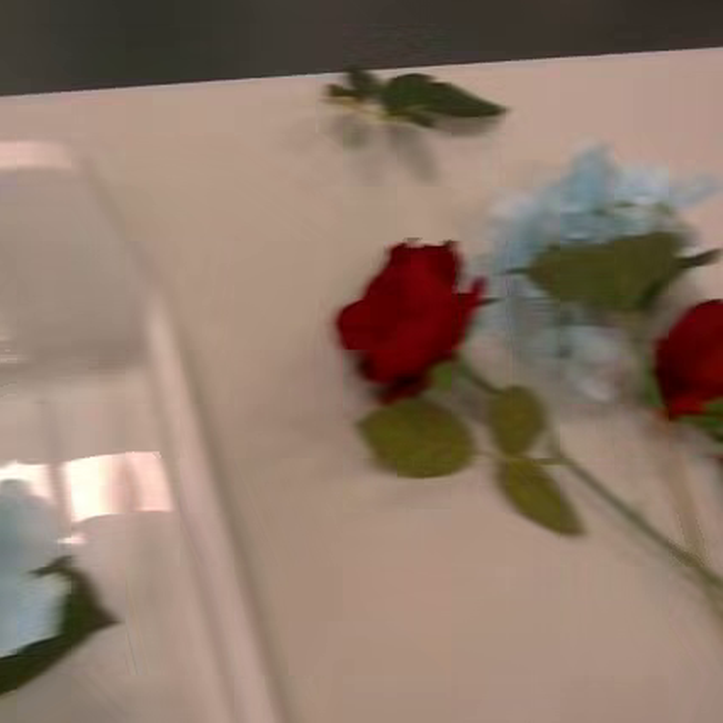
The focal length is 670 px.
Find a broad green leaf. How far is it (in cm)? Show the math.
Location: (409, 437)
Endpoints: (379, 459), (458, 419)
Size in pixels = √((458 - 379)² + (459 - 419)²) = 89 px
Actual size ≈ 5.2 cm
Depth = focal length · actual size / size in pixels = 670 · 5.2 / 89 = 39.1 cm
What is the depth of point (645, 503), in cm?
39.2
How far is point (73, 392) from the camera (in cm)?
35.0
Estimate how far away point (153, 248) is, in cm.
40.4
